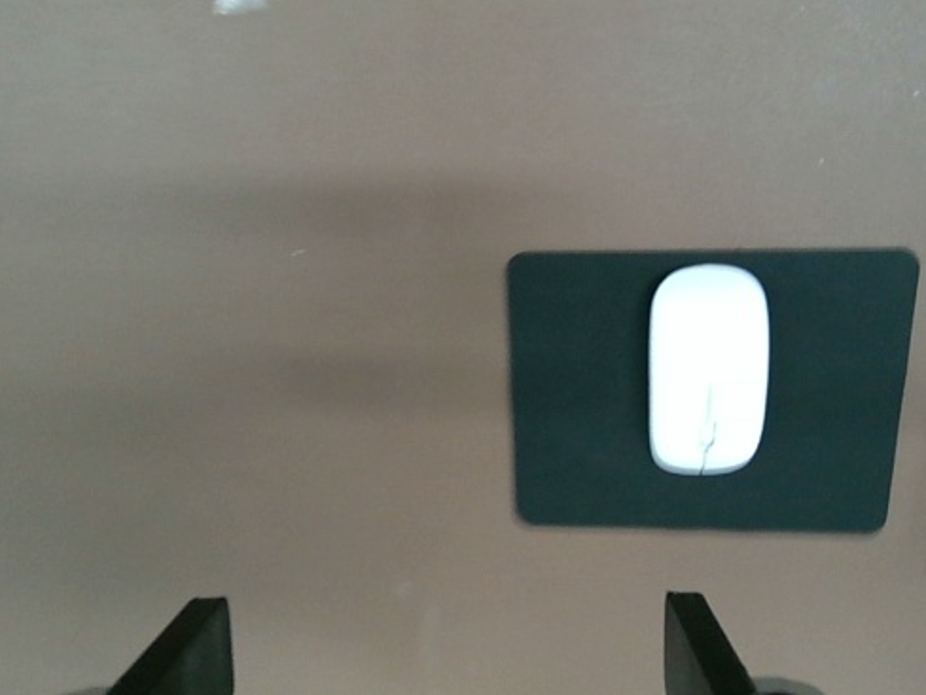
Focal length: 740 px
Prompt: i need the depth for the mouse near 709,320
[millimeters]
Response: It's roughly 371 mm from the lens.

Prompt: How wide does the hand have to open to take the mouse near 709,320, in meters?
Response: My estimate is 0.059 m.

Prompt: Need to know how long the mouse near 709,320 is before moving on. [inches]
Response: Approximately 4.5 in.

